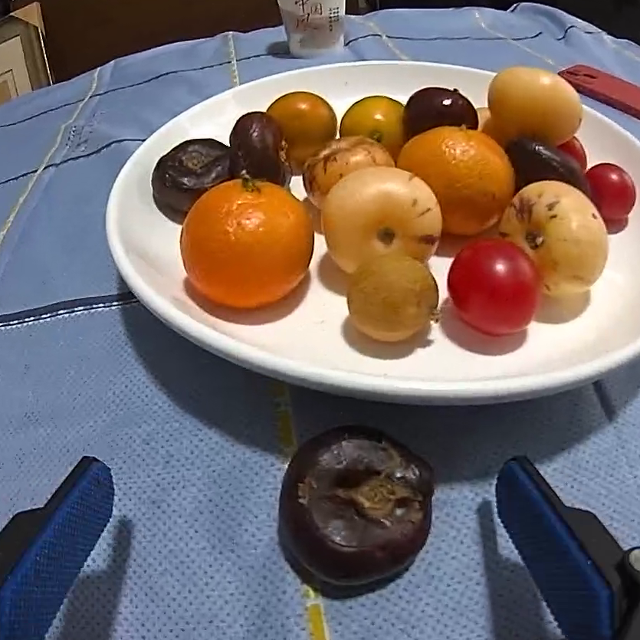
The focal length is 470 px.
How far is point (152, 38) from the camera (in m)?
0.987
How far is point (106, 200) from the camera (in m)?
0.249
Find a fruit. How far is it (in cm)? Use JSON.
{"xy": [248, 239], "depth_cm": 14.4}
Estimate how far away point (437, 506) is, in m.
0.124
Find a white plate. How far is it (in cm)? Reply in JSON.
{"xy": [300, 339], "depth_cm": 15.3}
